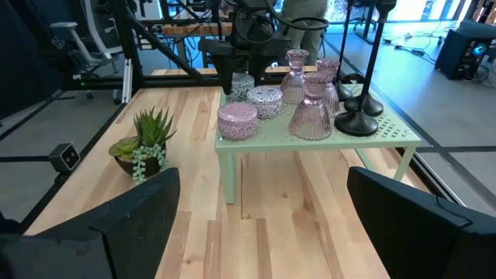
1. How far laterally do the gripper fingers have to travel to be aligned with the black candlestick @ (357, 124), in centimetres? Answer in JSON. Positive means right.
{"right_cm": 16.6}
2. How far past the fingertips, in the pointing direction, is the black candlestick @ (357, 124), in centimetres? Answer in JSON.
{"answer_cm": 28.6}
